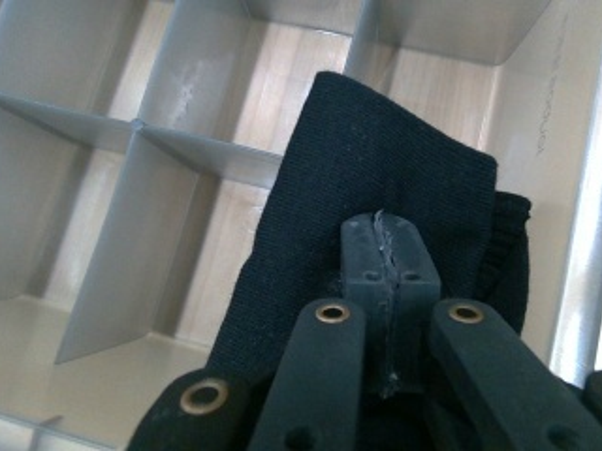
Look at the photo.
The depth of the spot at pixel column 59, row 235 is 19 cm.
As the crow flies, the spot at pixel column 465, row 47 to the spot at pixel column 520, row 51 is 2 cm.
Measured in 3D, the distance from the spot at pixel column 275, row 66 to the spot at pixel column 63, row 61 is 9 cm.
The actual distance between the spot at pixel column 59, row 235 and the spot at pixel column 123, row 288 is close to 6 cm.
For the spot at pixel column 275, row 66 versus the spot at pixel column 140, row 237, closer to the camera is the spot at pixel column 140, row 237.
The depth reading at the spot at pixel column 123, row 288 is 15 cm.
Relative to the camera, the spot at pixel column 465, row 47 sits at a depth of 16 cm.
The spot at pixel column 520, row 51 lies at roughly 15 cm from the camera.
